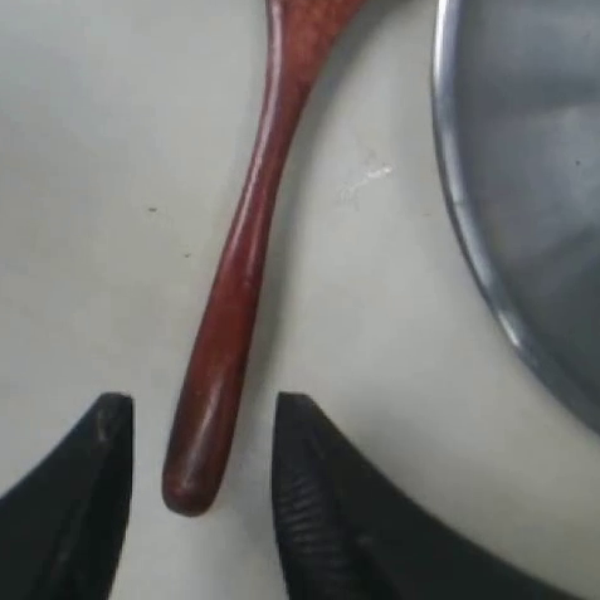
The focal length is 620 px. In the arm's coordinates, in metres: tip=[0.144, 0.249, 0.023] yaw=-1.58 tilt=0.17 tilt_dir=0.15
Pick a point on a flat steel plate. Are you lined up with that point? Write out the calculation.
Flat steel plate: at (545, 161)
Spot straight below the gripper: (208, 391)
Error right in the picture ≈ 0.076 m
Error up in the picture ≈ 0.053 m
Picture right, in the arm's axes = (cos(yaw), sin(yaw)) = (cos(-1.58), sin(-1.58)) = (-0.009, -1.000)
Picture up, in the arm's axes = (-sin(yaw), cos(yaw)) = (1.000, -0.009)
Move = error right * picture right + error up * picture up = 0.076 * (-0.009, -1.000) + 0.053 * (1.000, -0.009) = (0.052, -0.076) m
Goal = tip + move = (0.144, 0.249) + (0.052, -0.076) = (0.196, 0.173) m
Distance to move = sqrt(0.052^2 + (-0.076)^2) = 0.092 m
Lined up (within 0.02 m)? 0.092 >= 0.02, so no
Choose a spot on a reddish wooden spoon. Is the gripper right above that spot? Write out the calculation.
Reddish wooden spoon: at (239, 279)
Spot straight below the gripper: (208, 391)
Error right in the picture ≈ 0.007 m
Error up in the picture ≈ 0.026 m
Picture right, in the arm's axes = (cos(yaw), sin(yaw)) = (cos(-1.58), sin(-1.58)) = (-0.009, -1.000)
Picture up, in the arm's axes = (-sin(yaw), cos(yaw)) = (1.000, -0.009)
Move = error right * picture right + error up * picture up = 0.007 * (-0.009, -1.000) + 0.026 * (1.000, -0.009) = (0.026, -0.007) m
Goal = tip + move = (0.144, 0.249) + (0.026, -0.007) = (0.170, 0.242) m
Distance to move = sqrt(0.026^2 + (-0.007)^2) = 0.027 m
Lined up (within 0.02 m)? 0.027 >= 0.02, so no
